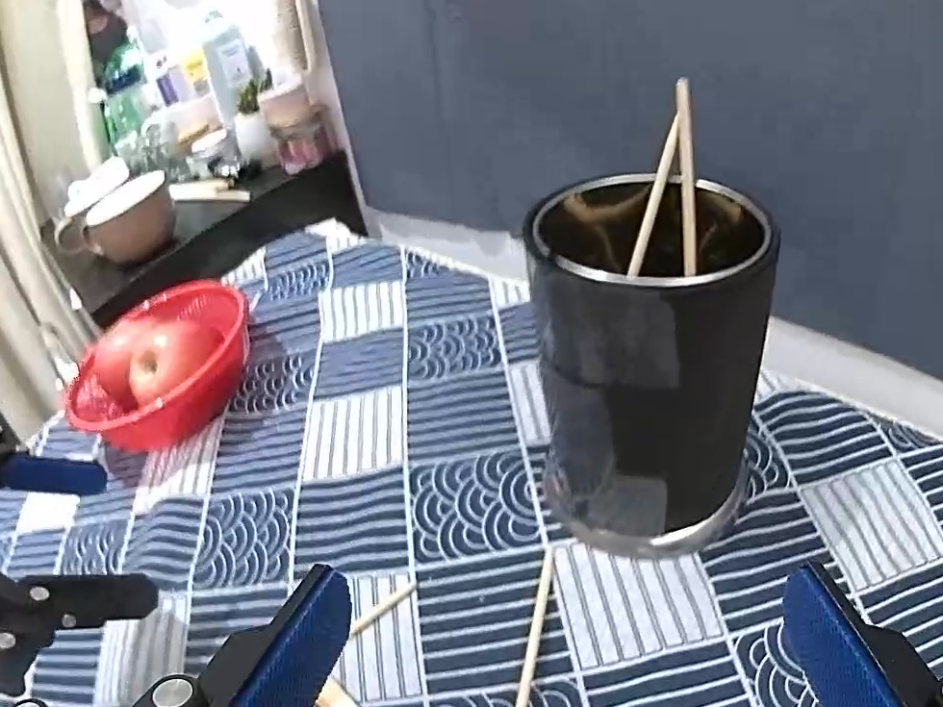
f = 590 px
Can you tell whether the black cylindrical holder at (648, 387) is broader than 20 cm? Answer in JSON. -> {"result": false}
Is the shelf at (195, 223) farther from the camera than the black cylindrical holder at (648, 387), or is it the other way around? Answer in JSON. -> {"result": "shelf"}
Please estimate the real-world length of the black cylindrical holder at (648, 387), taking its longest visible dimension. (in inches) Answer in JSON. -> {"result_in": 6.3}
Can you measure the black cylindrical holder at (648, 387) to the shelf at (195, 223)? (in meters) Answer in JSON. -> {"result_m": 0.574}
